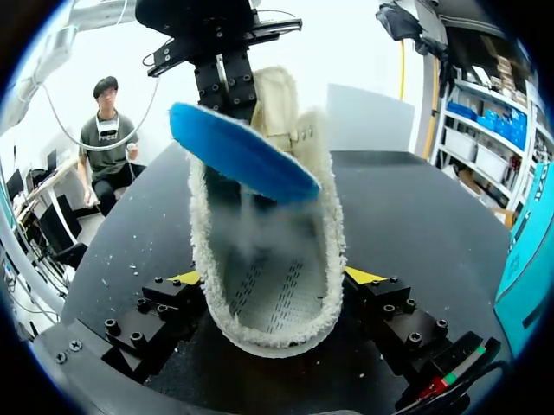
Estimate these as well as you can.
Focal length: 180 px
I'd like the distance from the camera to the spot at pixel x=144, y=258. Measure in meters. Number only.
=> 0.127
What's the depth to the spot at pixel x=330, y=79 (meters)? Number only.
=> 1.330
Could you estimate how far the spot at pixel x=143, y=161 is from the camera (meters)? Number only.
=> 1.384
